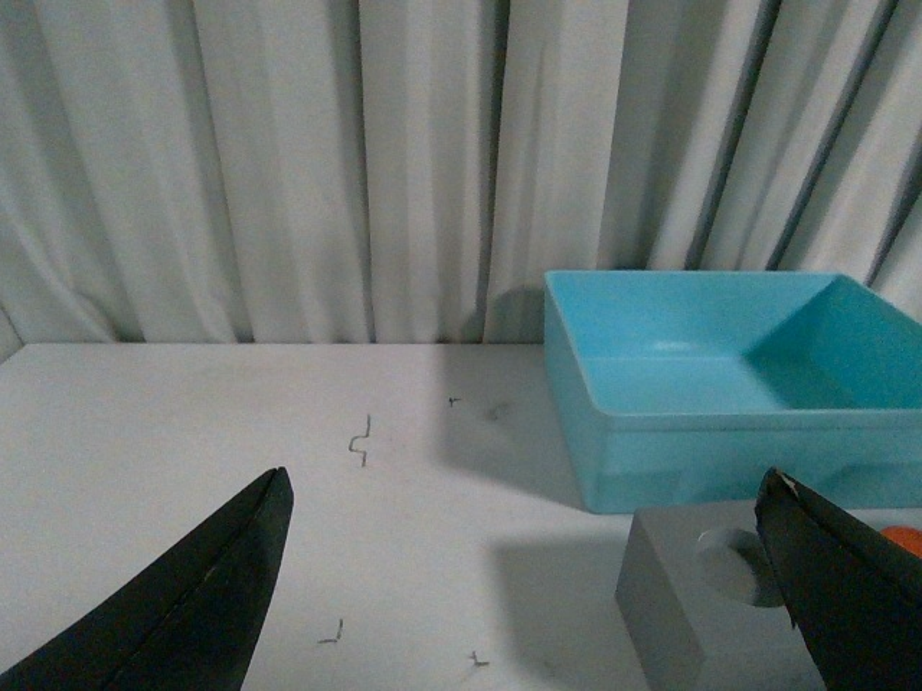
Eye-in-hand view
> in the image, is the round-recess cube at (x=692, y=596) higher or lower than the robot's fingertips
Lower
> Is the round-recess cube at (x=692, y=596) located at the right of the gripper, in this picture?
Yes
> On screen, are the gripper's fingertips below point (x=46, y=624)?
No
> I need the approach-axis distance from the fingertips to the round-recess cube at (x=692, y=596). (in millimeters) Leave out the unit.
104
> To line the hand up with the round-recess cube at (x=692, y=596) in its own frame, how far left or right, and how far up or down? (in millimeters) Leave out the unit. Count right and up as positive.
(104, -172)
